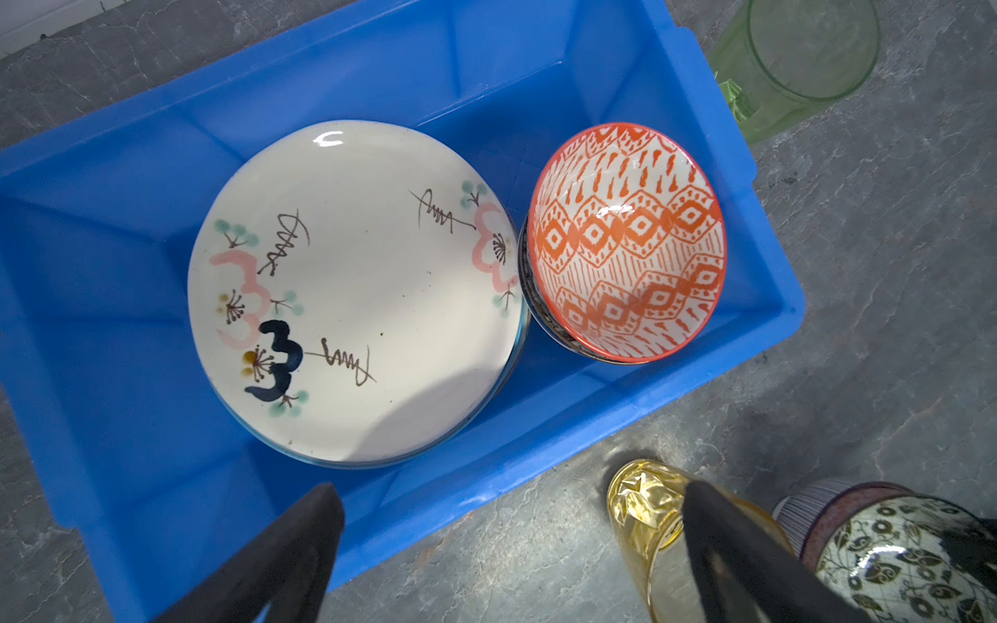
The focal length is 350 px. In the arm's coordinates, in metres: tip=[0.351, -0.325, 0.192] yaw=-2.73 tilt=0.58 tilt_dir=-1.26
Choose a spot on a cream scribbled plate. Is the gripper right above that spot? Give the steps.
Cream scribbled plate: at (358, 312)
Where the gripper would land: (487, 406)
Gap right in the image: about -0.086 m
Gap up in the image: about 0.063 m
Image right, in the arm's axes = (cos(yaw), sin(yaw)) = (cos(-2.73), sin(-2.73)) = (-0.916, -0.400)
Image up, in the arm's axes = (-sin(yaw), cos(yaw)) = (0.400, -0.916)
Move = gap right * image right + gap up * image up = -0.086 * (-0.916, -0.400) + 0.063 * (0.400, -0.916) = (0.104, -0.023) m
New position = tip + move = (0.351, -0.325) + (0.104, -0.023) = (0.455, -0.348) m
Distance to move = sqrt(0.104^2 + (-0.023)^2) = 0.107 m
Lined up (within 0.02 m)? 0.107 >= 0.02, so no
